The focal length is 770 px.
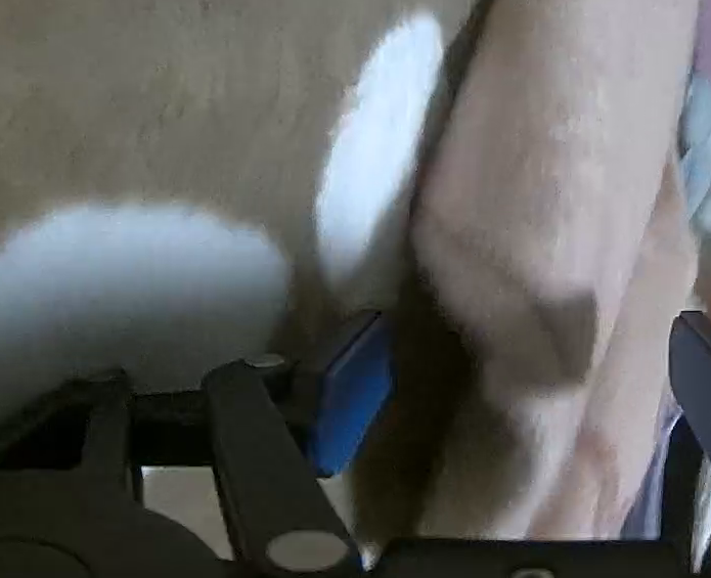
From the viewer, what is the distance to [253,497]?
8.1 centimetres

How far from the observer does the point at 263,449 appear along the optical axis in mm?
92

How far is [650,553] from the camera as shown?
0.06 m

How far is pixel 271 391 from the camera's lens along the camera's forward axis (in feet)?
0.37

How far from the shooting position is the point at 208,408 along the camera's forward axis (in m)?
0.10

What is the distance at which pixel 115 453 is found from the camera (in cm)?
8.8

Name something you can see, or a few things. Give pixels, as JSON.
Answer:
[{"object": "sweater", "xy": [582, 65]}]
